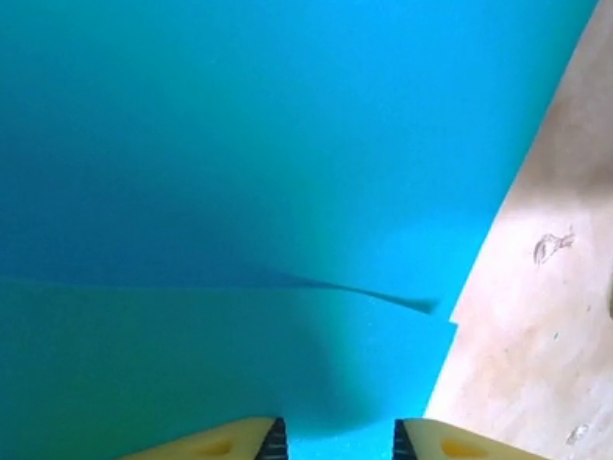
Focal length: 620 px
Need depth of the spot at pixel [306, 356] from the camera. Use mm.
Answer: Approximately 93 millimetres
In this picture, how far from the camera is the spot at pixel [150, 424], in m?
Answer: Approximately 0.080 metres
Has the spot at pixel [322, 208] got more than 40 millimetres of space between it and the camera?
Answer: Yes
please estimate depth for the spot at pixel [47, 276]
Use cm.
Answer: Approximately 6.6 centimetres
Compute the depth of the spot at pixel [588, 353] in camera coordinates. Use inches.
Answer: Approximately 6.0 inches
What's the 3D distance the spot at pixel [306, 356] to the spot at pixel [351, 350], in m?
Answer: Approximately 0.009 metres
